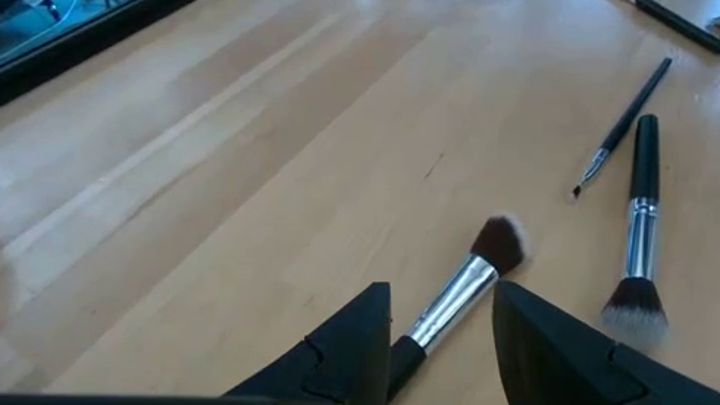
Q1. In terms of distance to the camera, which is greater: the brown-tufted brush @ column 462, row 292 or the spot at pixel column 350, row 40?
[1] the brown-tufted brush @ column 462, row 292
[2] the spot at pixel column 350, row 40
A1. 2

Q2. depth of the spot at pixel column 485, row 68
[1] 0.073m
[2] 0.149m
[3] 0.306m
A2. 3

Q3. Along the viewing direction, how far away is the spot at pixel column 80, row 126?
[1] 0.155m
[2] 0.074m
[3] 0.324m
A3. 3

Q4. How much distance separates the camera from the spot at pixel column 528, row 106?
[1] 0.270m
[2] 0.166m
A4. 1

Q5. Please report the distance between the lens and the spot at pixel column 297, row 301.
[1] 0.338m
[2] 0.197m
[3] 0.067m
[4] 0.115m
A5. 2

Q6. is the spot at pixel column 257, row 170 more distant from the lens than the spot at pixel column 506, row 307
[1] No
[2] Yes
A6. 2

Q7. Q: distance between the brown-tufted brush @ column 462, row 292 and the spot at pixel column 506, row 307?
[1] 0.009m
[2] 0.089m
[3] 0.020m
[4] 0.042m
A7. 2

